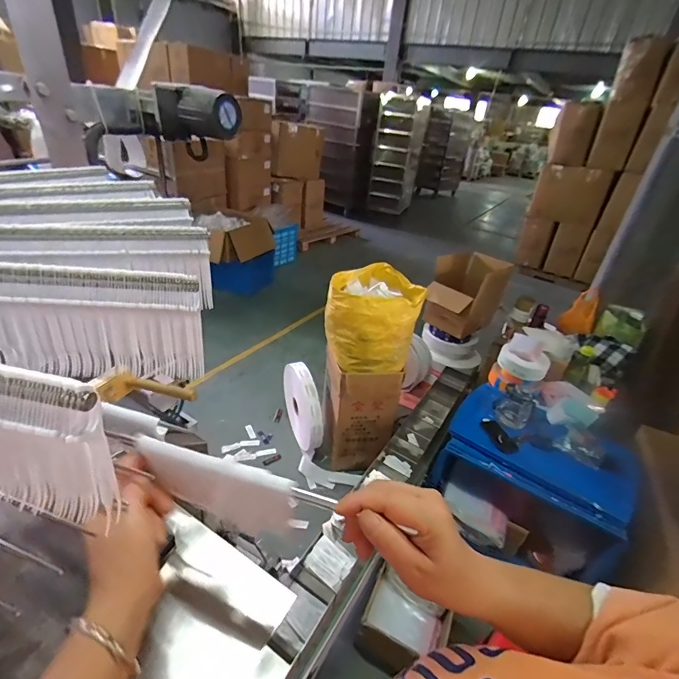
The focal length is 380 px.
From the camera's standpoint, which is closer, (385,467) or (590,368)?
(385,467)

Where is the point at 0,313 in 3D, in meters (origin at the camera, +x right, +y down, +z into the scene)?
(-0.211, -0.016, 0.239)

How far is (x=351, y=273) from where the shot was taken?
1610 mm

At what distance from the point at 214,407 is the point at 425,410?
3.568 ft

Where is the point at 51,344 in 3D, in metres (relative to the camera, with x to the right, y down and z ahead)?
(-0.188, 0.003, 0.251)

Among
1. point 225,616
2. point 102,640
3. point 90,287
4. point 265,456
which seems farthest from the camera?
point 265,456

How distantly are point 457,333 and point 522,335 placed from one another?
1.659 feet

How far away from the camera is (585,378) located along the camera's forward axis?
181.5cm

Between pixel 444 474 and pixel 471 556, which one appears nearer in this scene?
pixel 471 556

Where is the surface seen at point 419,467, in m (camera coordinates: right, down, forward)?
(0.320, 0.511, 1.510)

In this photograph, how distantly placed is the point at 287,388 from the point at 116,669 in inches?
61.96

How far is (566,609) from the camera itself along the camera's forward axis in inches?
12.70

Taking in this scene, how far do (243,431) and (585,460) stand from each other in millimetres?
1462

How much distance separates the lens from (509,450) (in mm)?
1397

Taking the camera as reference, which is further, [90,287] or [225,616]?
[225,616]

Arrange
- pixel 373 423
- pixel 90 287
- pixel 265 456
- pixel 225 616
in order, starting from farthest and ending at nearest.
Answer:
pixel 265 456 > pixel 373 423 > pixel 225 616 > pixel 90 287

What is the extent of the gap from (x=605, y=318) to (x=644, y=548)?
3.397ft

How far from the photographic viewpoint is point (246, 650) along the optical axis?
2.834 ft

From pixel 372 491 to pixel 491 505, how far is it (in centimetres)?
136.1

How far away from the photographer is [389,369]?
1.45m

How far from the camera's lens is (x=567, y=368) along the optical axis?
1.82m

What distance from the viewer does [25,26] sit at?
19.25 inches

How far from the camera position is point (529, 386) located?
5.588ft
